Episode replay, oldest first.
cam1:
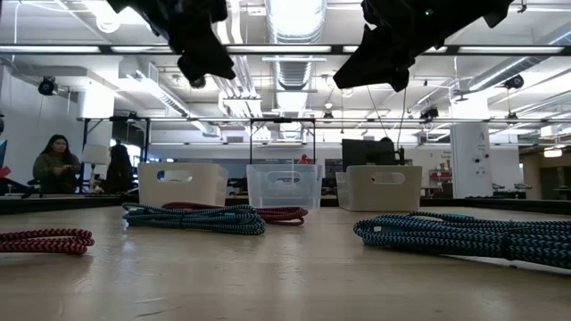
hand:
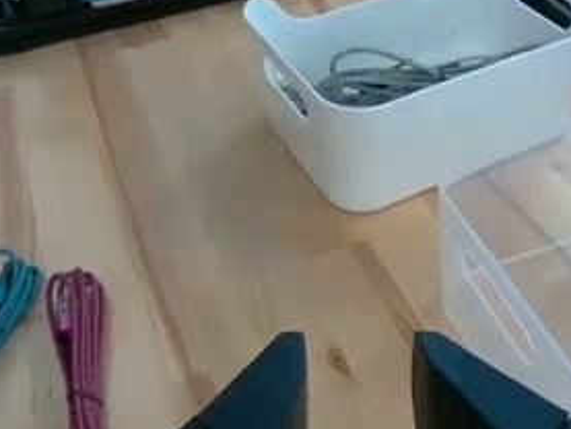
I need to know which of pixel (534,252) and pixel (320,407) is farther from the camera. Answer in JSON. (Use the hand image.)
{"estimate": "pixel (534,252)"}
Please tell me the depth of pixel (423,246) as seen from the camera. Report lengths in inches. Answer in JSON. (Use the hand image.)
{"estimate_in": 14.7}
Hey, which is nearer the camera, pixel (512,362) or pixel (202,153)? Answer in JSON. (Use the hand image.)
{"estimate": "pixel (512,362)"}
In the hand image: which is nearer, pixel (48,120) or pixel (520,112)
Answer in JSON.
{"estimate": "pixel (520,112)"}
